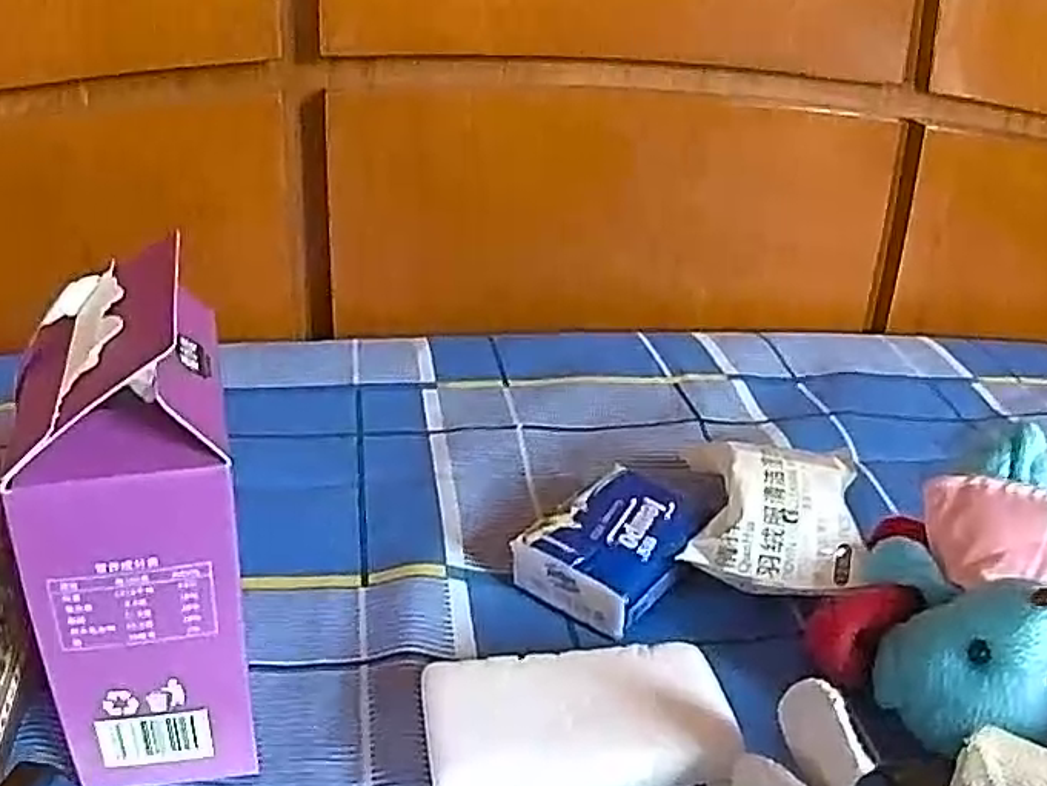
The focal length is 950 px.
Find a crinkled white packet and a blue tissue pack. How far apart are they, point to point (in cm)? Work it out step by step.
Crinkled white packet: pixel (772, 537), depth ≈ 35.2 cm
Blue tissue pack: pixel (611, 548), depth ≈ 35.8 cm
Difference across the image ≈ 6.3 cm
Depth difference = 35.8 − 35.2 = 0.6 cm
Total distance = √(difference across the image² + depth difference²) = √(6.3² + 0.6²) = 6.3 cm
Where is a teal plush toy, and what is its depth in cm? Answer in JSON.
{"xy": [987, 648], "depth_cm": 27.2}
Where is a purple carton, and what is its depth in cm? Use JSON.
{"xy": [134, 556], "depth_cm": 23.0}
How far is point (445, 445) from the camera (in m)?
0.46
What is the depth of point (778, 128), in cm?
53.7
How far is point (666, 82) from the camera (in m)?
0.52
